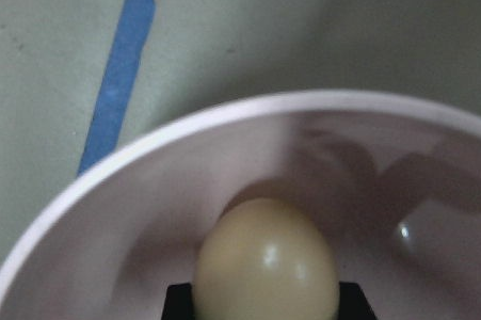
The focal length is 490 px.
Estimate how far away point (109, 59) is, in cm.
15.6
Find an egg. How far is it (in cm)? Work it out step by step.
Position in the image: (265, 284)
Endpoints: (193, 294), (338, 294)
Span in the image = 338 - 193 = 145 px
Real span ≈ 4.1 cm
Depth = focal length · real span / span in the image = 490 · 4.1 / 145 = 13.9 cm
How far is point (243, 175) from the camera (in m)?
0.150
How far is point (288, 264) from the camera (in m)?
0.134
